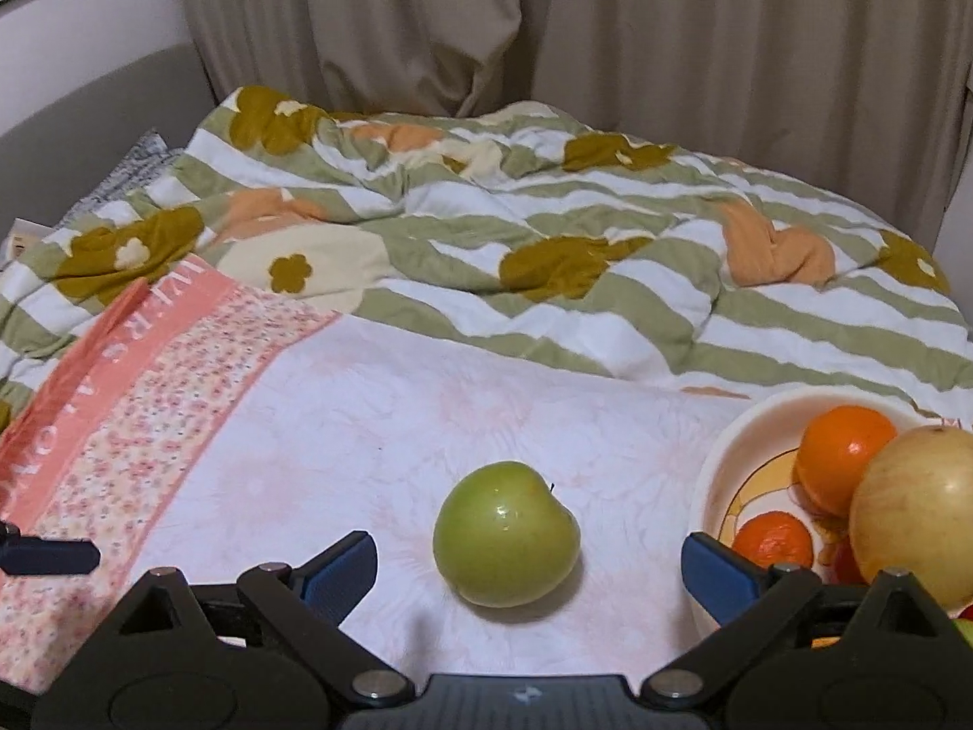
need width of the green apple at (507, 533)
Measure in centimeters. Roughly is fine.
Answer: About 5 centimeters
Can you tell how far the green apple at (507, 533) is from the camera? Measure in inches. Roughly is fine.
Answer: About 7 inches
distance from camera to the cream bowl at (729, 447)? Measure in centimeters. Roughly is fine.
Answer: About 21 centimeters
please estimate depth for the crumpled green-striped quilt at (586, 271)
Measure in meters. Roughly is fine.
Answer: About 0.62 meters
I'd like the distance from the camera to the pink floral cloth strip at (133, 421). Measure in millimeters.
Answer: About 261 millimeters
